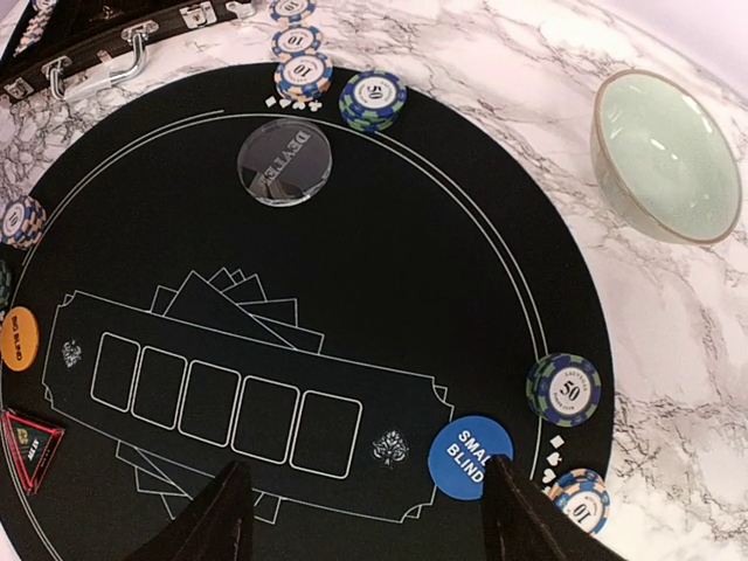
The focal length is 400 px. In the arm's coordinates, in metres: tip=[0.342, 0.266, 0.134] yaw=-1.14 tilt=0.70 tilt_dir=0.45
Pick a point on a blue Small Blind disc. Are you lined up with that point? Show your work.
Blue Small Blind disc: at (465, 456)
Where the gripper would land if lowered vertically: (371, 426)
Gap right in the image ≈ 0.052 m
Gap up in the image ≈ -0.019 m
Image right, in the arm's axes = (cos(yaw), sin(yaw)) = (cos(-1.14), sin(-1.14)) = (0.418, -0.909)
Image up, in the arm's axes = (-sin(yaw), cos(yaw)) = (0.909, 0.418)
Move = gap right * image right + gap up * image up = 0.052 * (0.418, -0.909) + (-0.019) * (0.909, 0.418) = (0.004, -0.055) m
Target = tip + move = (0.342, 0.266) + (0.004, -0.055) = (0.346, 0.211) m
Length of the move = sqrt(0.004^2 + (-0.055)^2) = 0.055 m
Lined up (within 0.02 m)? 0.055 >= 0.02, so no
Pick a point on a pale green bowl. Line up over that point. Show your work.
Pale green bowl: at (666, 152)
Where the gripper would land if lowered vertically: (371, 426)
Gap right in the image ≈ 0.208 m
Gap up in the image ≈ 0.160 m
Image right, in the arm's axes = (cos(yaw), sin(yaw)) = (cos(-1.14), sin(-1.14)) = (0.418, -0.909)
Image up, in the arm's axes = (-sin(yaw), cos(yaw)) = (0.909, 0.418)
Move = gap right * image right + gap up * image up = 0.208 * (0.418, -0.909) + 0.160 * (0.909, 0.418) = (0.232, -0.122) m
Target = tip + move = (0.342, 0.266) + (0.232, -0.122) = (0.574, 0.144) m
Length of the move = sqrt(0.232^2 + (-0.122)^2) = 0.262 m
Lined up before moving (within 0.02 m)? 0.262 >= 0.02, so no
